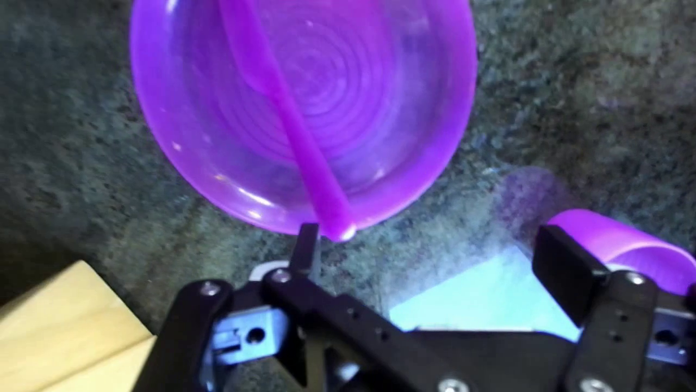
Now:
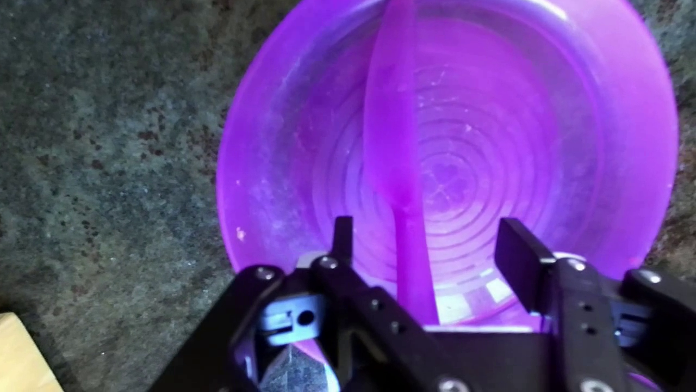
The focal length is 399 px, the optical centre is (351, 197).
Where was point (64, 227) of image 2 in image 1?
[95, 192]
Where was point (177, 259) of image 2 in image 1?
[174, 197]
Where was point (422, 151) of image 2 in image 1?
[284, 52]
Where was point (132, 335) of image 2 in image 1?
[164, 262]
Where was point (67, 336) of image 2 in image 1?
[122, 272]
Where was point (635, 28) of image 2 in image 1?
out of view
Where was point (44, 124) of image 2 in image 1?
[58, 120]
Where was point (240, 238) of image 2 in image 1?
[177, 149]
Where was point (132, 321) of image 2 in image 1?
[161, 252]
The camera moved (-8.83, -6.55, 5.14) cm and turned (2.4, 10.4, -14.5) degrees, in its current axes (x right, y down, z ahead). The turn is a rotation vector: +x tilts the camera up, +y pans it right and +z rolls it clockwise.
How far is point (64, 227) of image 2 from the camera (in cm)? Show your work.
In image 1: (95, 192)
Lens distortion: small
Without the rotation = (95, 192) rotated by (-2.4, -10.4, 14.5) degrees = (-11, 126)
Shift in y = 126 - 227 = -101 px
Pixels from centre = 126 - 197 = -71 px
Depth = (focal length * move down - pixels from centre * move ahead) / shift = (399 * (-6.55) - (-71) * 5.14) / (-101) = (-2613.45 - (-364.94)) / (-101) = -2248.51 / (-101) = 22.3 cm
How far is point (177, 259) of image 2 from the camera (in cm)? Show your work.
In image 1: (174, 197)
Lens distortion: small
Without the rotation = (174, 197) rotated by (-2.4, -10.4, 14.5) degrees = (84, 156)
Shift in y = 156 - 259 = -103 px
Pixels from centre = 156 - 197 = -41 px
Depth = (focal length * move down - pixels from centre * move ahead) / shift = (399 * (-6.55) - (-41) * 5.14) / (-103) = (-2613.45 - (-210.74)) / (-103) = -2402.71 / (-103) = 23.3 cm
